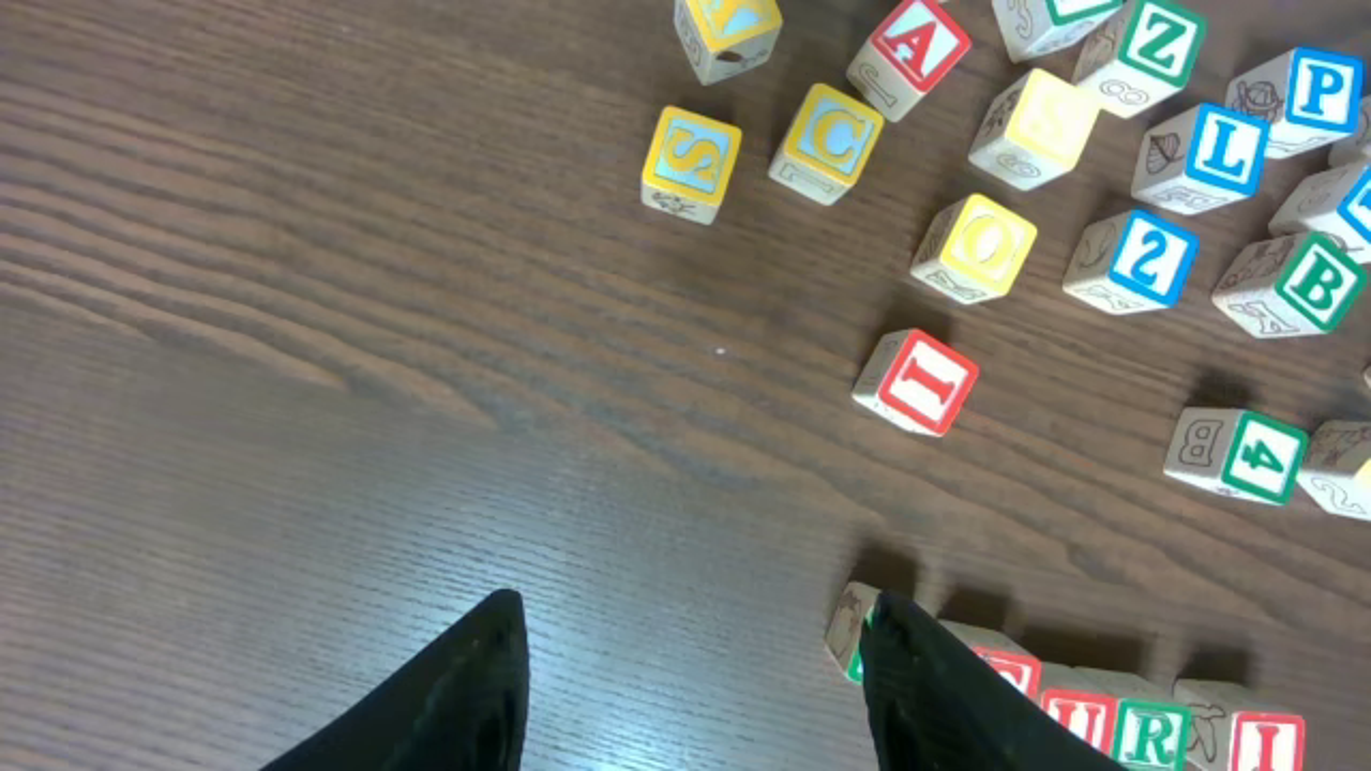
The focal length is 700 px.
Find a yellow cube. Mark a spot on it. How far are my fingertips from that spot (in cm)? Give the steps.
Where the fingertips would meet: at (683, 632), depth ≈ 9.5 cm
Yellow cube: at (692, 153), depth ≈ 24.8 cm
Ahead = object depth − fingertip depth = 24.8 − 9.5 = 15.3 cm
Right of the fingertips ≈ 0.2 cm
Down from the fingertips ≈ -11.7 cm
Total distance = √(ahead² + right² + down²) = √(15.3² + 0.2² + (-11.7)²) = 19.3 cm
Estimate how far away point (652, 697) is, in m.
0.278
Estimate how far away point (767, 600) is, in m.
0.282
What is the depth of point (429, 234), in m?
0.270
